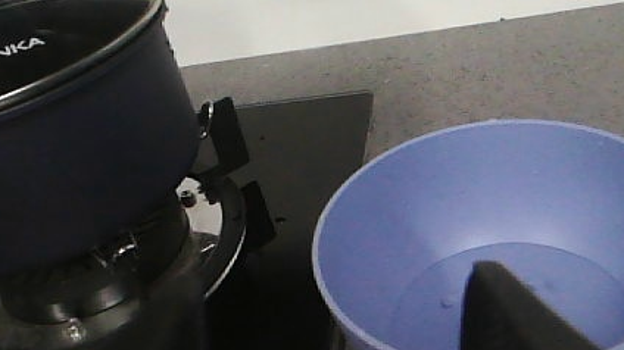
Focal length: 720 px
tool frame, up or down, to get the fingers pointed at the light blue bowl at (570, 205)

Down.

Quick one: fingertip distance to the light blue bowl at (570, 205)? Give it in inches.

10.1 inches.

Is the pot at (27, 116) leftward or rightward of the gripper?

Left.

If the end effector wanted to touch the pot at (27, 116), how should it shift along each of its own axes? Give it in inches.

4.9 inches left, then 1.2 inches down, then 7.3 inches forward.

